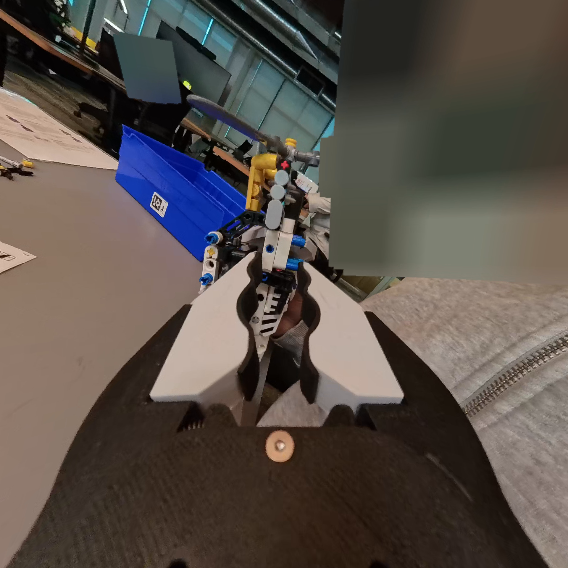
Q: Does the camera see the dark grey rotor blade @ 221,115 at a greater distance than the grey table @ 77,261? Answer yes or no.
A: no
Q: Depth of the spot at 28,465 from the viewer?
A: From the viewpoint of this photo, the spot at 28,465 is 5.1 inches away.
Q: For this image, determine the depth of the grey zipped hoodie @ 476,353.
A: The camera's distance to the grey zipped hoodie @ 476,353 comes out to 5.8 inches.
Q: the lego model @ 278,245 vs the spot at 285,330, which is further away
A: Measured from the camera, the farther of the lego model @ 278,245 and the spot at 285,330 is the spot at 285,330.
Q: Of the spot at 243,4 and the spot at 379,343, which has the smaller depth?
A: For the spot at 243,4 versus the spot at 379,343, closer to the camera is the spot at 379,343.
